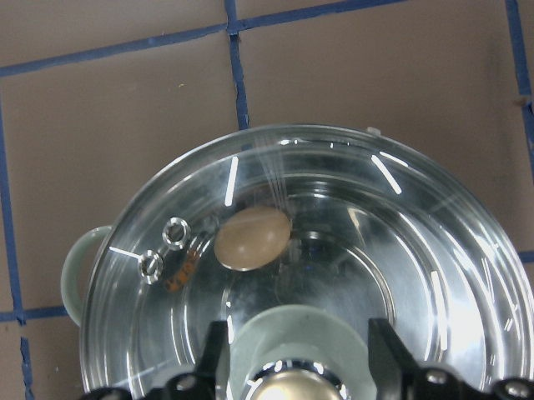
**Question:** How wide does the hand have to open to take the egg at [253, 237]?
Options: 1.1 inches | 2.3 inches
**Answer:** 2.3 inches

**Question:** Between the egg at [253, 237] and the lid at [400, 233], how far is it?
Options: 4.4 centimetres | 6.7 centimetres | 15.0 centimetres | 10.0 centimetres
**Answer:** 10.0 centimetres

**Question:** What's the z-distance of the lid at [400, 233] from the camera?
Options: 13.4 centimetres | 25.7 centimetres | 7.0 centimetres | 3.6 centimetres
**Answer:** 25.7 centimetres

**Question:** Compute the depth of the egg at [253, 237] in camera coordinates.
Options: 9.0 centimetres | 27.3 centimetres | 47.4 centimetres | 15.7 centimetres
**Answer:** 27.3 centimetres

